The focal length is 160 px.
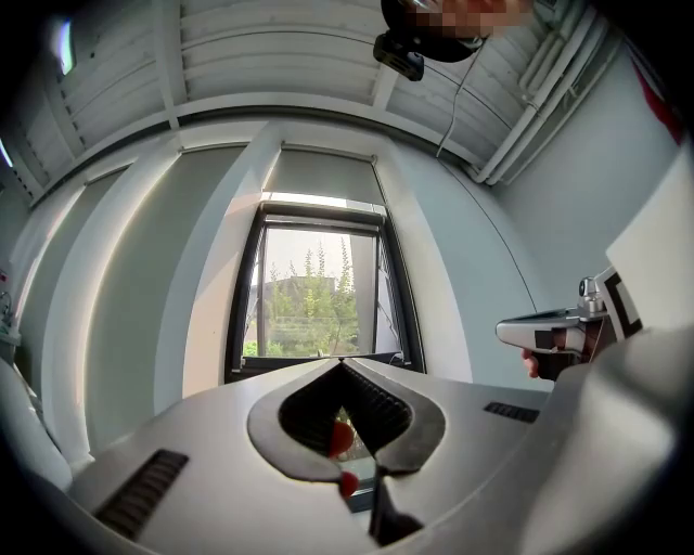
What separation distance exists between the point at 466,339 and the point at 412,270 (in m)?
0.39

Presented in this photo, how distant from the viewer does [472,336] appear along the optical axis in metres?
0.45

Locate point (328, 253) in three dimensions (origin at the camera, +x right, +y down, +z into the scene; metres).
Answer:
(-0.103, -0.143, 0.960)

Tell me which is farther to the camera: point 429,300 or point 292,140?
point 292,140

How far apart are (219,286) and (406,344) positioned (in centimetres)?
73.8

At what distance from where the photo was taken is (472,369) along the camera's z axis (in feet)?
1.29

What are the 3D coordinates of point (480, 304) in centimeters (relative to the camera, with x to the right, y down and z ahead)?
(52.0, 10.4, 52.2)

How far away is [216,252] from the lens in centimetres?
40.1

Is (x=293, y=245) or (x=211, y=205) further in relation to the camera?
(x=293, y=245)

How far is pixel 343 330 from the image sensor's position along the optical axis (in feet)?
3.10

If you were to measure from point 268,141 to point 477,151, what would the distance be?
2.00 meters

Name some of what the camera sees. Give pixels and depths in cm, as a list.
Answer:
- grey screen panel [325,173]: 98.1 cm

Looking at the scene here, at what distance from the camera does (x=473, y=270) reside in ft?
1.95

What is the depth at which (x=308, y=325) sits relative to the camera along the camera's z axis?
90.1 cm

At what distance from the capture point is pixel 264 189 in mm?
790

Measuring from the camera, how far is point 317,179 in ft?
3.06

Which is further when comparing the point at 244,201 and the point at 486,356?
the point at 244,201

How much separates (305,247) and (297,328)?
18.44 inches
